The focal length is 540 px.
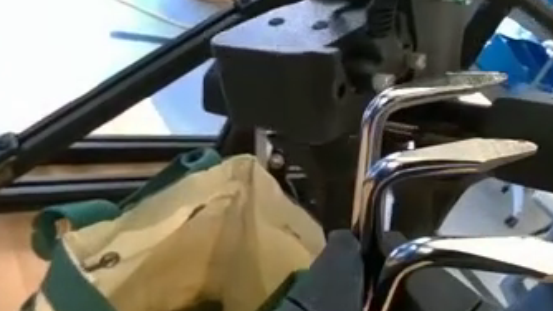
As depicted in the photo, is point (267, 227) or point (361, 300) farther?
point (267, 227)

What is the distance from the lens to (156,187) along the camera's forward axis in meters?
0.29

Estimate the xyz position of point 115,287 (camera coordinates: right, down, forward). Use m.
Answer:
(-0.088, 0.073, 0.300)

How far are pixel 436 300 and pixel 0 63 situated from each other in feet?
7.46

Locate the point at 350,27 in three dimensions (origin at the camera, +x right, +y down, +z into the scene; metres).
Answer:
(0.023, -0.040, 0.167)

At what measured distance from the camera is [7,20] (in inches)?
91.14

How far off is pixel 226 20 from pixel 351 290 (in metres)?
0.36

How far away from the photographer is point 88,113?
1.310 ft

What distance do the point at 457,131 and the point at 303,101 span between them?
0.208 ft

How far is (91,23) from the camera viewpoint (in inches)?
103.21

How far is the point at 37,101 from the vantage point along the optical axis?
54.0 centimetres

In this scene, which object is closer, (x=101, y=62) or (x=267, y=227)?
(x=267, y=227)

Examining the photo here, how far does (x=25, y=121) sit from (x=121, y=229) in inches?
11.72

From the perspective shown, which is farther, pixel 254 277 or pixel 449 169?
pixel 254 277

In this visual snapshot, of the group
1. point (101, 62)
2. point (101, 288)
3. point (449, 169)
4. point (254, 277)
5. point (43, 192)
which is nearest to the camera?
point (449, 169)

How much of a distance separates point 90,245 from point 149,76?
18.6 cm

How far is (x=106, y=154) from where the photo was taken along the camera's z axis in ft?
1.64

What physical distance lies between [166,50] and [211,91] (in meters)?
0.16

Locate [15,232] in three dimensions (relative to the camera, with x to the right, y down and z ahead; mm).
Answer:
(-193, 58, 411)

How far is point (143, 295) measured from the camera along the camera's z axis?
1.163 ft

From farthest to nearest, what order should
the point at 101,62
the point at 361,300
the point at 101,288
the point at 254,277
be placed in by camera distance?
the point at 101,62 → the point at 254,277 → the point at 101,288 → the point at 361,300

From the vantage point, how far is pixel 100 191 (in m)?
0.46

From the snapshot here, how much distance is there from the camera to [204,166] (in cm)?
32.7
